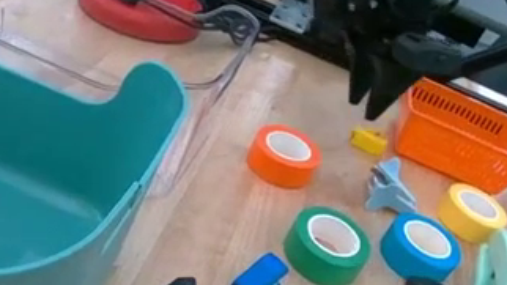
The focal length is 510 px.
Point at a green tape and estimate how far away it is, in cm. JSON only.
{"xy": [326, 244], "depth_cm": 37.5}
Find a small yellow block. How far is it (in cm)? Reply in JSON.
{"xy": [367, 139], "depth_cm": 53.5}
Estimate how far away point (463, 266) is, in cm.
44.2
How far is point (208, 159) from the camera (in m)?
0.441
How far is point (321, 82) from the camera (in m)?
0.632
